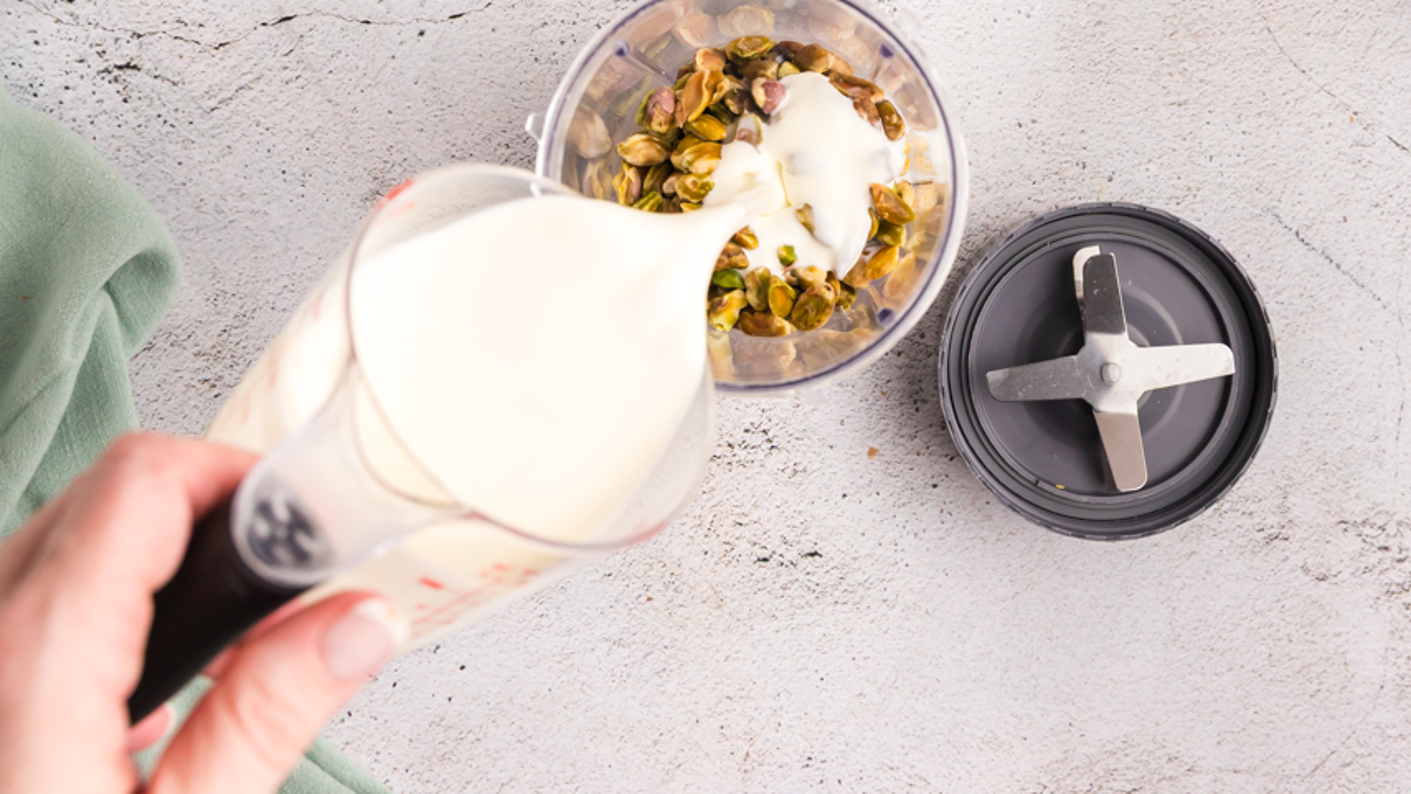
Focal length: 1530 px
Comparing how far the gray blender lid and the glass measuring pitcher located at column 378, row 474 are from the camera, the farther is the gray blender lid.
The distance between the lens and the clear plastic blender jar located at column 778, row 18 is 42cm.
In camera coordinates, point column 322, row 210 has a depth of 46cm.
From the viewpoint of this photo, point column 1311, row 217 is 47cm away.
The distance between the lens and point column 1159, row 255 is 45cm.
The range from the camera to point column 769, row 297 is 40cm.
